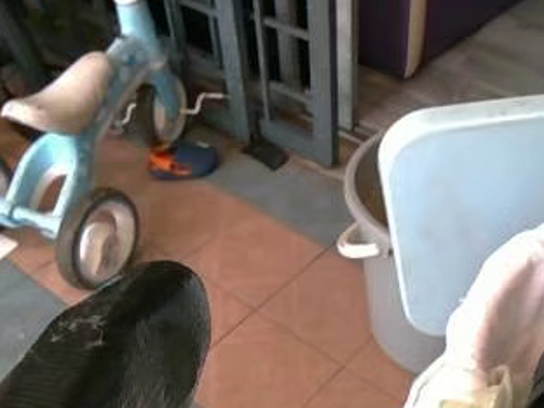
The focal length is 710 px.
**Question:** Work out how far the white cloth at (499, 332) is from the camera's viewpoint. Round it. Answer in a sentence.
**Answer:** I'd estimate 38 centimetres.

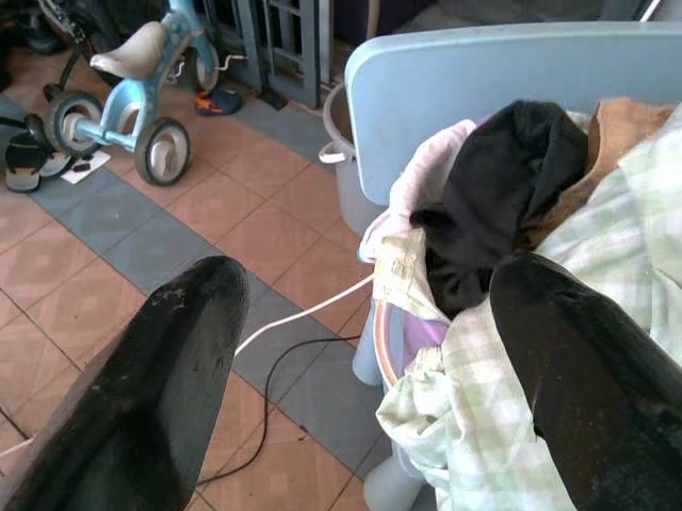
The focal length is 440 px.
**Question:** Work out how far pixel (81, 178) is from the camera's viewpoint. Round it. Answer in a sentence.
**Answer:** I'd estimate 112 centimetres.

